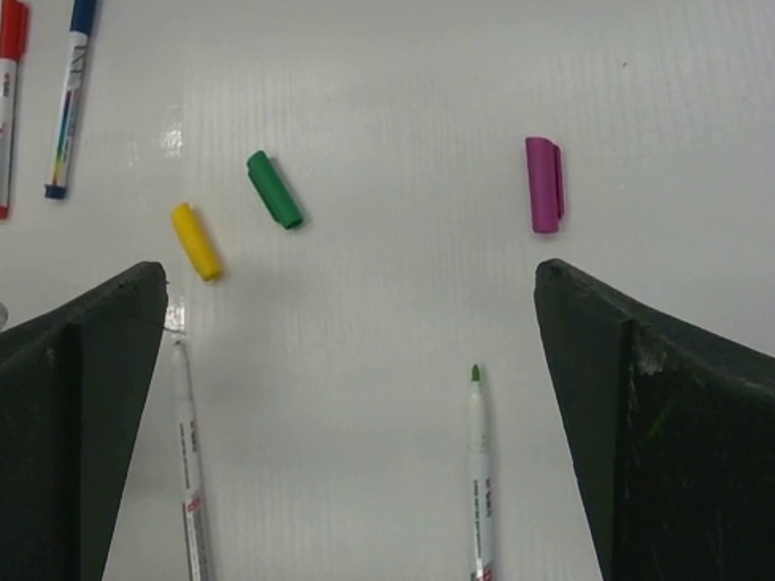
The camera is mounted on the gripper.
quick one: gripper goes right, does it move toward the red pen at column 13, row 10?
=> no
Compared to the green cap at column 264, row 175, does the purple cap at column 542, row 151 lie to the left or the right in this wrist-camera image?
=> right
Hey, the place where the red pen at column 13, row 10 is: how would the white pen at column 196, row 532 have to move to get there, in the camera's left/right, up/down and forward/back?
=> 137 millimeters to the left, 280 millimeters up, 90 millimeters forward
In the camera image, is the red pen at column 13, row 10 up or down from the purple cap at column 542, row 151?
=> up
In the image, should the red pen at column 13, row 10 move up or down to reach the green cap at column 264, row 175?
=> down
